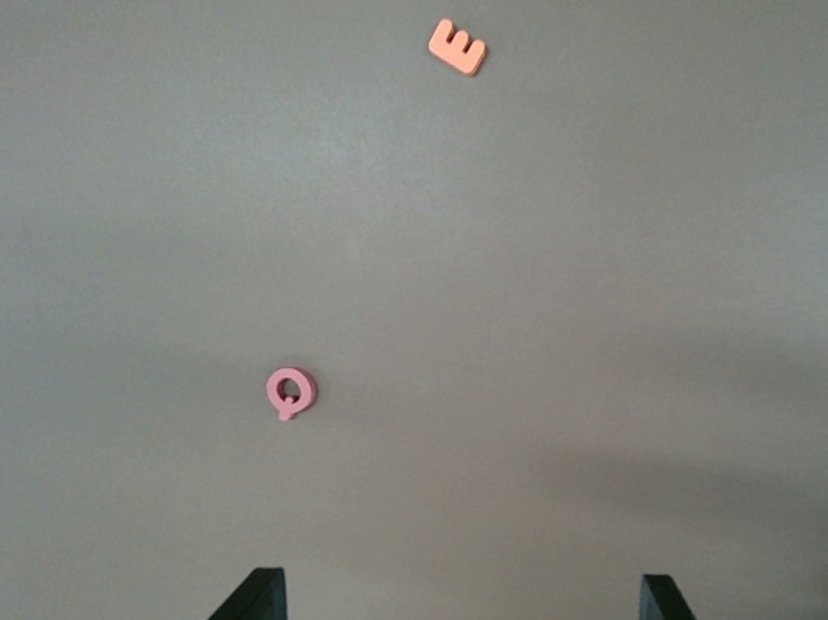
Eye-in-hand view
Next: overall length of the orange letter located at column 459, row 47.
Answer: 3.4 cm
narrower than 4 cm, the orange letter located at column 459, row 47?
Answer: yes
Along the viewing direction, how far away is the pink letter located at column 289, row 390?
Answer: 42.6 cm
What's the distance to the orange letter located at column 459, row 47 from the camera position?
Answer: 36.1 cm
